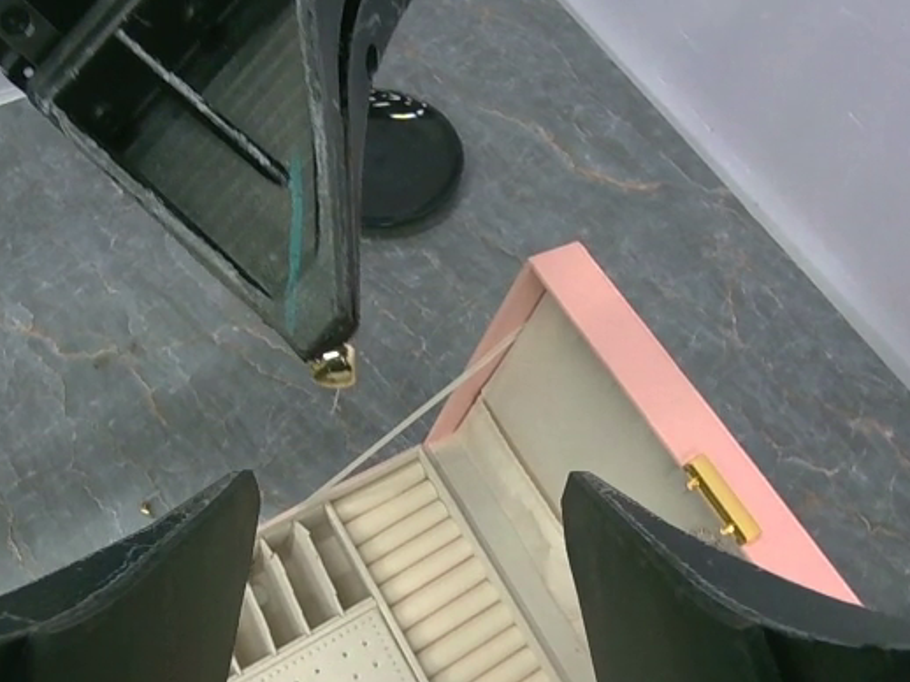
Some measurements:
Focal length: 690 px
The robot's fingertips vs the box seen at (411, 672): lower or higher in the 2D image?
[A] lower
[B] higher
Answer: [B]
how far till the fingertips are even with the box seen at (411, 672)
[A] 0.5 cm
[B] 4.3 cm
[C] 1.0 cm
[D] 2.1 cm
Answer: [B]
